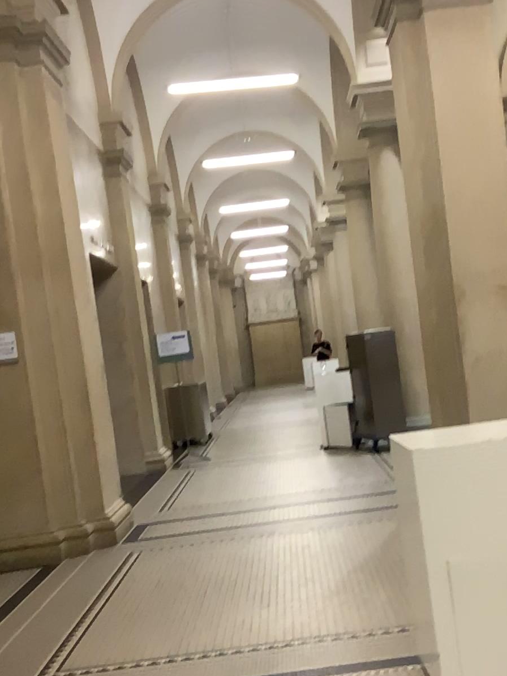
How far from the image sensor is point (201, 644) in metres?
4.39

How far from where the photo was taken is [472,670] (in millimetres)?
3263

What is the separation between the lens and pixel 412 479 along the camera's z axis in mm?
3356

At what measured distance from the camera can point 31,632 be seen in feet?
16.1

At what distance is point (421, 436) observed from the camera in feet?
11.2

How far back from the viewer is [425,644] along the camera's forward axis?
3721 mm

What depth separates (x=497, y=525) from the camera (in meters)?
3.27
